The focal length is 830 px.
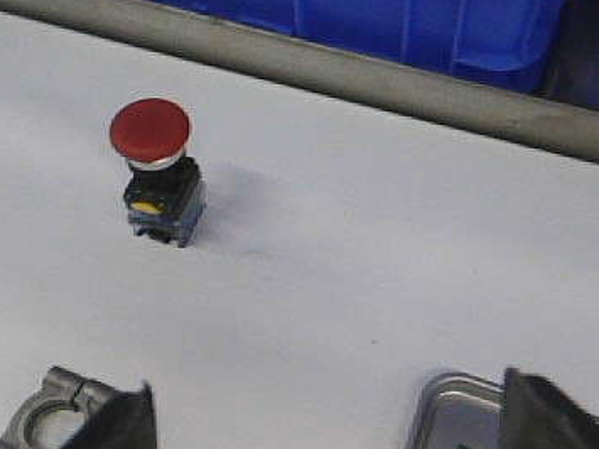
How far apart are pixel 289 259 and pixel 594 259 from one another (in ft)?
0.523

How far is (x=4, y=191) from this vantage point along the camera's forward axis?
0.466m

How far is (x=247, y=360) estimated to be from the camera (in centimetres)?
40.3

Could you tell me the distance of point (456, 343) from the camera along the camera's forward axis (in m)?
0.407

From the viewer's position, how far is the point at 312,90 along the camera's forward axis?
1.672 feet

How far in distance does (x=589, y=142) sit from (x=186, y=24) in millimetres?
246

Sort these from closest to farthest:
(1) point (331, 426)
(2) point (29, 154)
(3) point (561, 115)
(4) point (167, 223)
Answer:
(1) point (331, 426)
(4) point (167, 223)
(3) point (561, 115)
(2) point (29, 154)

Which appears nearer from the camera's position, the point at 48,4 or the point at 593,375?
the point at 593,375

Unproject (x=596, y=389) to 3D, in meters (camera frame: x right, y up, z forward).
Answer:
(0.140, -0.077, 0.391)

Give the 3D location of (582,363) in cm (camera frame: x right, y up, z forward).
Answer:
(13.6, -6.7, 39.9)

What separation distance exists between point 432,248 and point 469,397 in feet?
0.281

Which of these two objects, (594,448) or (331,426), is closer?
(594,448)

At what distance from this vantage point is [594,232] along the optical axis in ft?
1.452

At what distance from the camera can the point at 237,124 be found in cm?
49.2

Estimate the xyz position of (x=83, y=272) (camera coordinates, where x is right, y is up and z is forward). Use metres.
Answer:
(-0.112, -0.025, 0.434)

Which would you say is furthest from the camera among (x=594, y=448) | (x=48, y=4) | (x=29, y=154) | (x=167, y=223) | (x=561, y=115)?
(x=48, y=4)

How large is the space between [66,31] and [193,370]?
0.852ft

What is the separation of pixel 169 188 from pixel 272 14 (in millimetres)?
139

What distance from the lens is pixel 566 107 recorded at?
0.447m

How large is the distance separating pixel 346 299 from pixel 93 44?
9.62 inches

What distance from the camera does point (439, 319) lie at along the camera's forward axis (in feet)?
1.359

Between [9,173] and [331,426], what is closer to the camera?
[331,426]

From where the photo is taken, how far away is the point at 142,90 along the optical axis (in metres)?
0.509
